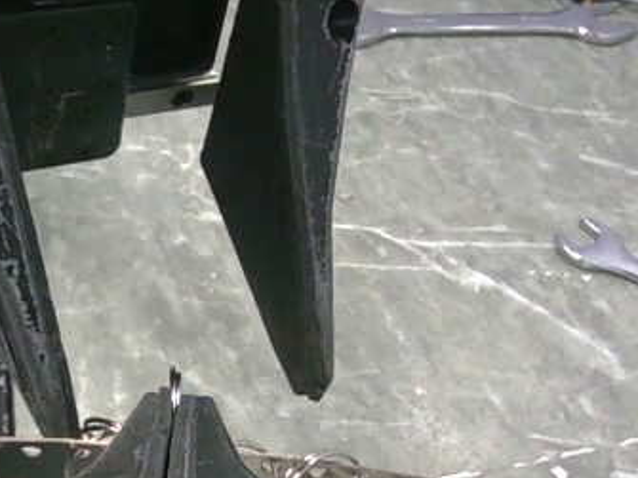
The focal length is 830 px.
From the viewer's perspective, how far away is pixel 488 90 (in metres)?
0.598

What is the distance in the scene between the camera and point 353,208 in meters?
0.512

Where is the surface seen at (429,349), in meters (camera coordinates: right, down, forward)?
(0.057, 0.059, 0.445)

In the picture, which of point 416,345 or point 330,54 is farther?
point 416,345

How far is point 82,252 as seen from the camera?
0.476 metres

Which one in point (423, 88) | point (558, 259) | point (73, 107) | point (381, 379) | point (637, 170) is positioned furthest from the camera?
point (423, 88)

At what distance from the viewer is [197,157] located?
1.763ft

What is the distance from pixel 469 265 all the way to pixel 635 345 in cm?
9.6

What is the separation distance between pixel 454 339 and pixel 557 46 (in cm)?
28.5

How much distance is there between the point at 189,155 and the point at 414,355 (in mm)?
201

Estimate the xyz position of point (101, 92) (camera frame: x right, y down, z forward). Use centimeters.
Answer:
(-5.1, -3.4, 19.1)

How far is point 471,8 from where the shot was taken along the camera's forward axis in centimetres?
66.3

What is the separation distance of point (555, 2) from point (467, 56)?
0.103 metres

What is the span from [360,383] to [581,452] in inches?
4.34

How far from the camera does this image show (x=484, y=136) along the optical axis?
0.564 meters

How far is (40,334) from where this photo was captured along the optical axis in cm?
15.1

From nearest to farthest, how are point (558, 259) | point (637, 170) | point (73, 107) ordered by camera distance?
point (73, 107) → point (558, 259) → point (637, 170)

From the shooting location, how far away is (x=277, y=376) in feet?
1.401

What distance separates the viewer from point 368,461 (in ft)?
1.301

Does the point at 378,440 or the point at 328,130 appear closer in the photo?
the point at 328,130

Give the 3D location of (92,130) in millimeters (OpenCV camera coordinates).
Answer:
(-56, -26, 200)

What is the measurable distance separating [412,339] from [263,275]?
0.270m
